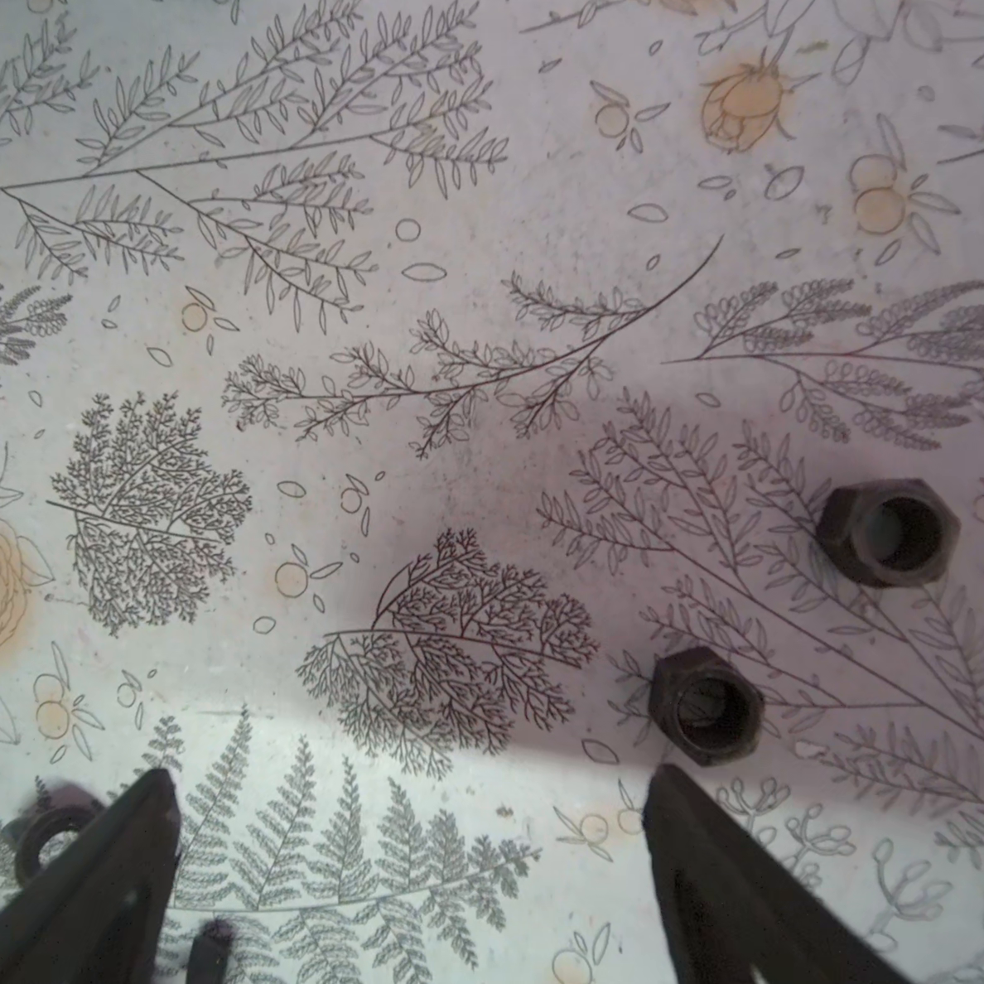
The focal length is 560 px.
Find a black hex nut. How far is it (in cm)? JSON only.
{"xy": [889, 529], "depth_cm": 12.5}
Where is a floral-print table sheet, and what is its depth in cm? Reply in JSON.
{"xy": [243, 384], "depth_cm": 15.2}
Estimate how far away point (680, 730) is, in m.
0.124
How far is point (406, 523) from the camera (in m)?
0.145
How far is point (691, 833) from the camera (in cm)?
8.0
